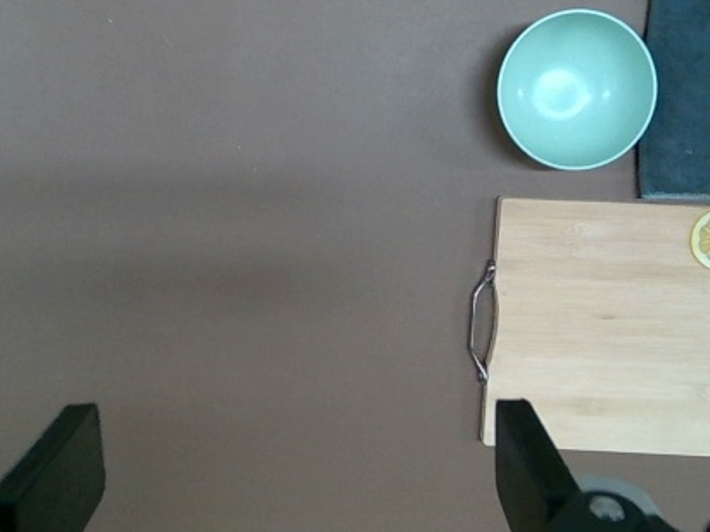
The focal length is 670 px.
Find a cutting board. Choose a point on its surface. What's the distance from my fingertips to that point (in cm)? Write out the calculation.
Where the fingertips would meet: at (300, 411), depth ≈ 16.4 cm
Cutting board: at (622, 337), depth ≈ 61.5 cm
Ahead = object depth - fingertip depth = 61.5 - 16.4 = 45.1 cm
Right of the fingertips ≈ 26.8 cm
Down from the fingertips ≈ 9.7 cm
Distance = sqrt(ahead^2 + right^2 + down^2) = sqrt(45.1^2 + 26.8^2 + 9.7^2) = 53.4 cm
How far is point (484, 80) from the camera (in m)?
0.604
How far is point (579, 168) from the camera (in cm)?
56.2
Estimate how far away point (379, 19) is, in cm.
60.0
